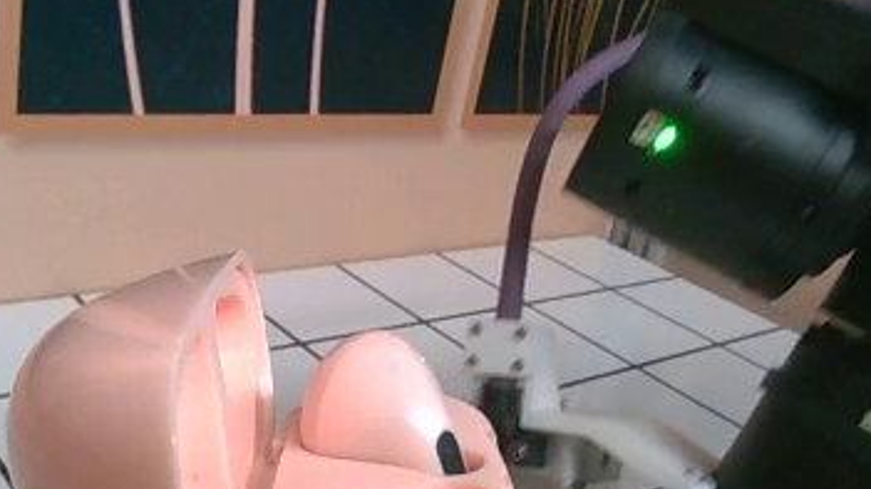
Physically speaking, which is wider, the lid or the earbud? the lid
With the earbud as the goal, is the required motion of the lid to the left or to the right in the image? right
